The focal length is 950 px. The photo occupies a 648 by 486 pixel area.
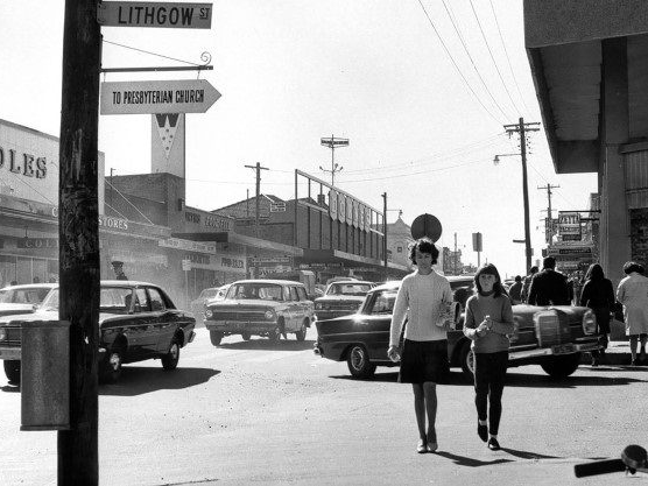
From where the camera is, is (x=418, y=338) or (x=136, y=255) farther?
(x=136, y=255)

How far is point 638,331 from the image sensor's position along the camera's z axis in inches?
605

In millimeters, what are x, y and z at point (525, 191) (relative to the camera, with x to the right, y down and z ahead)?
(9798, -2499, 46530)

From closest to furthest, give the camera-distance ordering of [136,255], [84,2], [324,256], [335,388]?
[84,2]
[335,388]
[136,255]
[324,256]

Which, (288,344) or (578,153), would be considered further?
(578,153)

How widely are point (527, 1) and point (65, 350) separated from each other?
1381 cm

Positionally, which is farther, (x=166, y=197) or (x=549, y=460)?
(x=166, y=197)

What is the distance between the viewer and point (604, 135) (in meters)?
21.4

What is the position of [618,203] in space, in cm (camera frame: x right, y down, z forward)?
(633, -85, 2055)

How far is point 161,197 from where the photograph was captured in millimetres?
54569

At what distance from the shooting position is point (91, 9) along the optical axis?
6.24 meters

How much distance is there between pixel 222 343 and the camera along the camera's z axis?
955 inches

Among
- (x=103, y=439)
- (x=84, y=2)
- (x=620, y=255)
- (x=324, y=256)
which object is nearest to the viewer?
(x=84, y=2)

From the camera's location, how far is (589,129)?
2946cm

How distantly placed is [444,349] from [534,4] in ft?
36.4

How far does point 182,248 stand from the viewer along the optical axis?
142ft

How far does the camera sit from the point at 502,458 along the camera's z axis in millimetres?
7739

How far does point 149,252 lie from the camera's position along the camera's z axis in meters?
43.2

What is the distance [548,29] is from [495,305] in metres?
10.5

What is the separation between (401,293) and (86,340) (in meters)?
3.15

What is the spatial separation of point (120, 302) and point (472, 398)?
20.2ft

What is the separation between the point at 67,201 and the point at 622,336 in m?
17.2

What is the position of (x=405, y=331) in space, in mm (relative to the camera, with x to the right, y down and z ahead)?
(721, 788, 8489)
